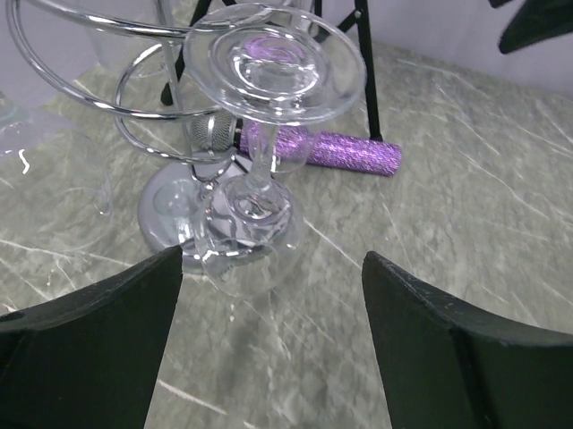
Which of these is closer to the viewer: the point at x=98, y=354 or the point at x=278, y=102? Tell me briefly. The point at x=98, y=354 is closer to the camera.
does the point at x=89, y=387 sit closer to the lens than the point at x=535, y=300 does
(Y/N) Y
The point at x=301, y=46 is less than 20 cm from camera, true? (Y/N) Y
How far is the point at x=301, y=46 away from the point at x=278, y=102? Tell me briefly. ~3.2 cm
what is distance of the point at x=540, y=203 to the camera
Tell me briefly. Estimated at 42.1 cm.
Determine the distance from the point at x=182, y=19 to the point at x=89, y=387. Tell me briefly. Close to 63.5 cm.
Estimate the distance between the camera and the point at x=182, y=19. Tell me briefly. Approximately 58.1 cm.
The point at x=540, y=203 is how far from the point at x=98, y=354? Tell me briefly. Estimated: 49.2 cm.
